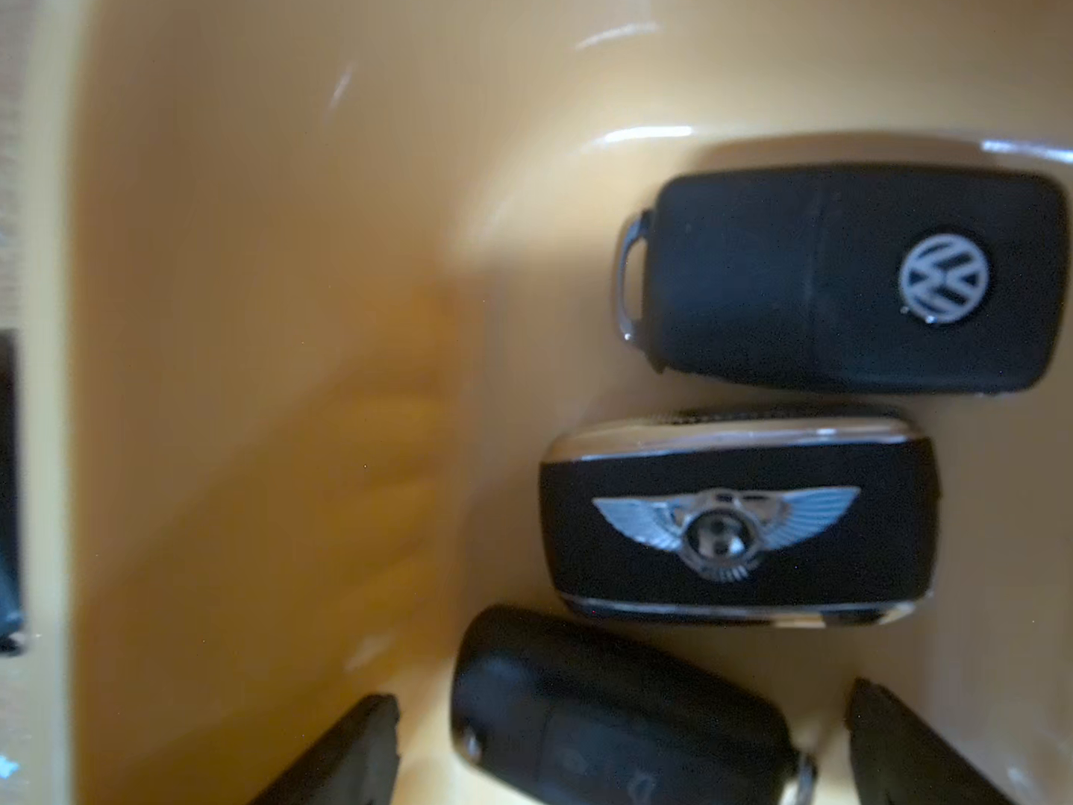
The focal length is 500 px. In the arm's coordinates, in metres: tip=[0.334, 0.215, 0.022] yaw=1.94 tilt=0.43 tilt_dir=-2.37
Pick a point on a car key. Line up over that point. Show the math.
Car key: at (619, 751)
Going straight down, the gripper lands at: (615, 718)
Error right in the image ~ 0.002 m
Error up in the image ~ -0.003 m
Image right, in the arm's axes = (cos(yaw), sin(yaw)) = (cos(1.94), sin(1.94)) = (-0.361, 0.933)
Image up, in the arm's axes = (-sin(yaw), cos(yaw)) = (-0.933, -0.361)
Move = error right * image right + error up * image up = 0.002 * (-0.361, 0.933) + (-0.003) * (-0.933, -0.361) = (0.002, 0.003) m
Target = tip + move = (0.334, 0.215) + (0.002, 0.003) = (0.336, 0.218) m
Length of the move = sqrt(0.002**2 + 0.003**2) = 0.004 m
Lined up before moving (within 0.02 m)? 0.004 < 0.02, so yes
